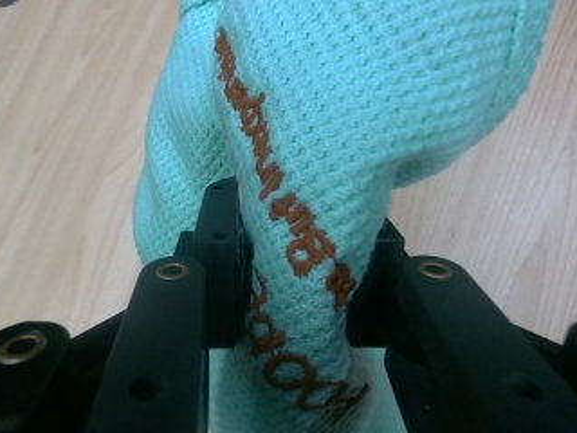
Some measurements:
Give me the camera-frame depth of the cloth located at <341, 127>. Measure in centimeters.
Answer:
Somewhere near 7.0 centimeters.
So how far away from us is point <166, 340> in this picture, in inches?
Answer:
Somewhere near 2.3 inches.
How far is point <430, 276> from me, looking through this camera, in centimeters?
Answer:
7.6 centimeters or so.
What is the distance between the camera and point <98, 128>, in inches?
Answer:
Looks like 9.0 inches.
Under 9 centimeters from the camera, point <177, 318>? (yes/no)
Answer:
yes
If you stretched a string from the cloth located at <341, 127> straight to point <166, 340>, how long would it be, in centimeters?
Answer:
The distance is about 4.6 centimeters.
